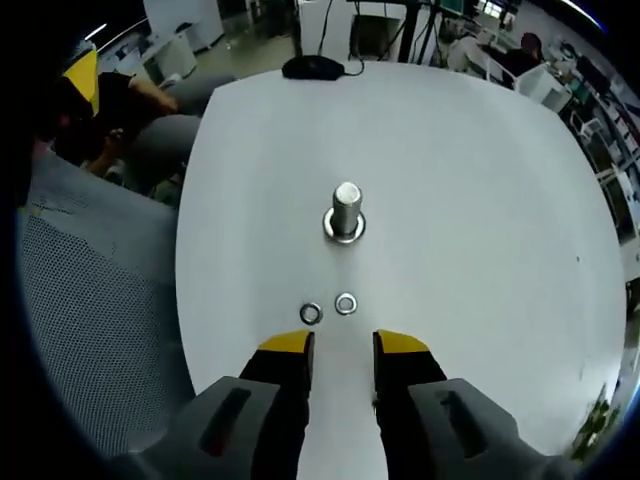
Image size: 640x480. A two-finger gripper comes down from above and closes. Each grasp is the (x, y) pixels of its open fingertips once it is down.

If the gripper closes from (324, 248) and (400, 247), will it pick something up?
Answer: No

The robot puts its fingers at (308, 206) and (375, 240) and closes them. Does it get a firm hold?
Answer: Yes

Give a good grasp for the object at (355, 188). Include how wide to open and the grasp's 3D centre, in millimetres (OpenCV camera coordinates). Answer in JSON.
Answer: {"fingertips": [[313, 214], [377, 212]], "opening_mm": 49, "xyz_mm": [9, -20, 161]}

